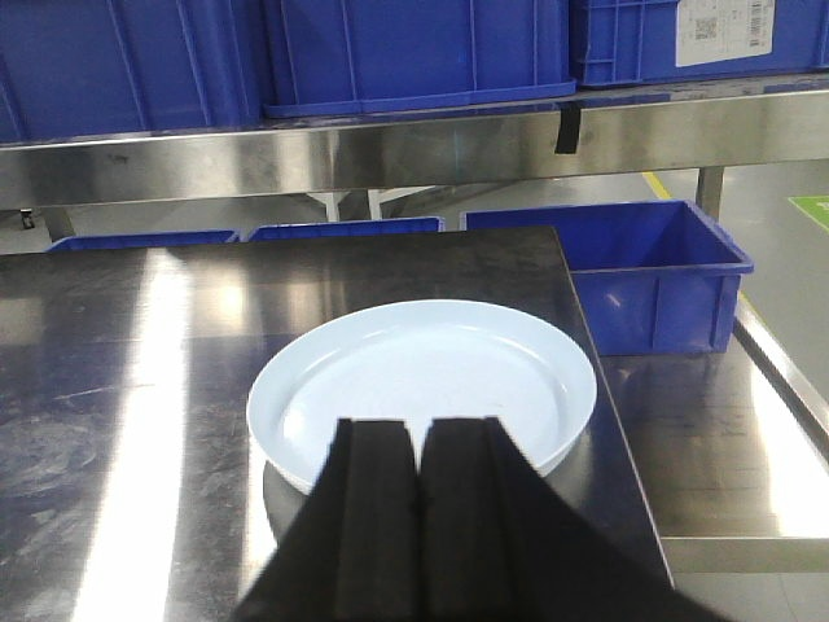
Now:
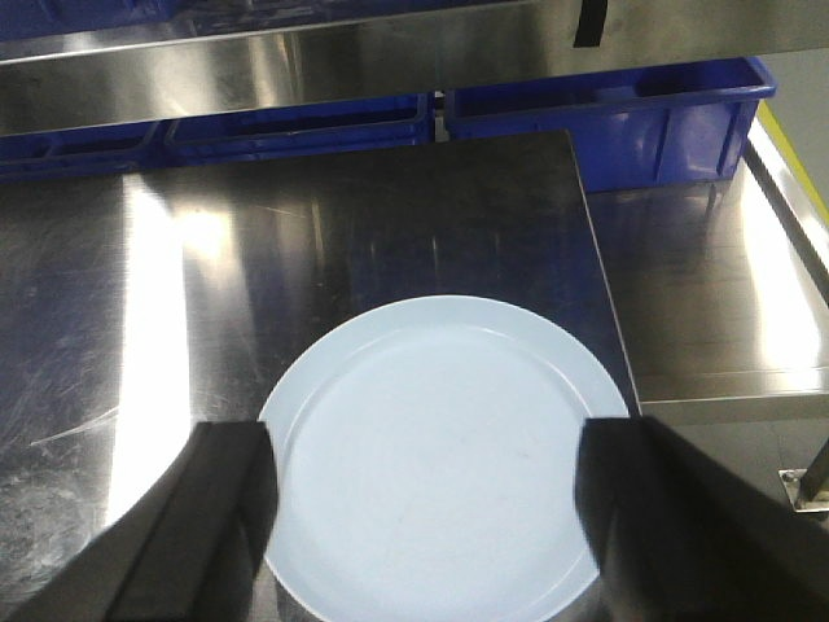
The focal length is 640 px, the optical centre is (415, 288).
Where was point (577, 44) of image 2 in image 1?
[558, 151]
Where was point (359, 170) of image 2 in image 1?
[374, 244]
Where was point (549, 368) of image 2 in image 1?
[526, 353]
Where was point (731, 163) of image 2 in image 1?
[721, 336]
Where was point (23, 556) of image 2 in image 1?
[30, 467]
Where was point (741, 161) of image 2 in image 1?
[731, 336]
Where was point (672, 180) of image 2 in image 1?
[668, 348]
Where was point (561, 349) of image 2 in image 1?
[536, 335]
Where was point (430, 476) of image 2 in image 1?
[413, 419]
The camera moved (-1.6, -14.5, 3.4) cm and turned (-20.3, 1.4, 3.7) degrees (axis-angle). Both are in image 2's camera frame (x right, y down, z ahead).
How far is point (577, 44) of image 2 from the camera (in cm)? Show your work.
Same point in image 1: (558, 151)
Lens distortion: small
With the camera's turn undone = (558, 151) rotated by (20.3, -1.4, -3.7) degrees = (544, -127)
Parallax in y = -127 − 44 = -171 px
Pixels from centre = -127 − 288 = -415 px
Depth = (focal length × move down − pixels from centre × move ahead) / parallax = (640 × (-14.5) − (-415) × 3.4) / (-171) = (-9280 − (-1411)) / (-171) = -7869 / (-171) = 46.0 cm
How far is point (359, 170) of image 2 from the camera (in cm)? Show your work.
Same point in image 1: (374, 244)
Lens distortion: small
With the camera's turn undone = (374, 244) rotated by (20.3, -1.4, -3.7) degrees = (343, 3)
Parallax in y = 3 − 170 = -167 px
Pixels from centre = 3 − 288 = -285 px
Depth = (focal length × move down − pixels from centre × move ahead) / parallax = (640 × (-14.5) − (-285) × 3.4) / (-167) = (-9280 − (-969)) / (-167) = -8311 / (-167) = 49.8 cm
